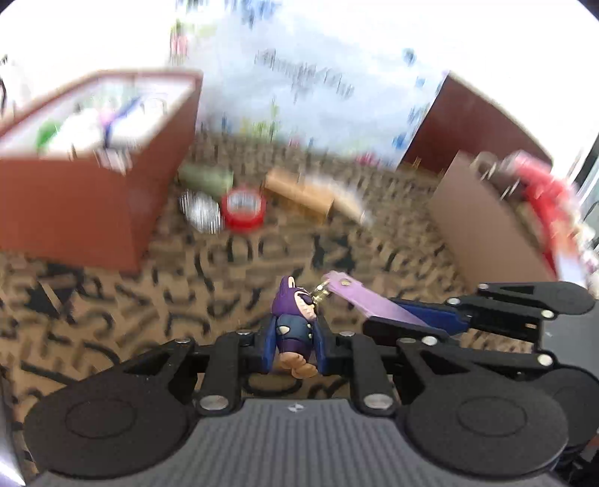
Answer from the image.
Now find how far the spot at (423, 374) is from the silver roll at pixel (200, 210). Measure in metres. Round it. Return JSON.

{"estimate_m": 0.25}

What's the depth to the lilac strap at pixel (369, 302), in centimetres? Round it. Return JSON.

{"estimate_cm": 17}

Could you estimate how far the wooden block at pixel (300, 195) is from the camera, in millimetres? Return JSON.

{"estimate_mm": 313}

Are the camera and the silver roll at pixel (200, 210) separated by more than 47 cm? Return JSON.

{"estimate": false}

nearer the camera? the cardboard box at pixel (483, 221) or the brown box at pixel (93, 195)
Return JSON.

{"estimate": "brown box"}

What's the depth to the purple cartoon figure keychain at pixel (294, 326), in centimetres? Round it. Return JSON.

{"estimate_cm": 13}

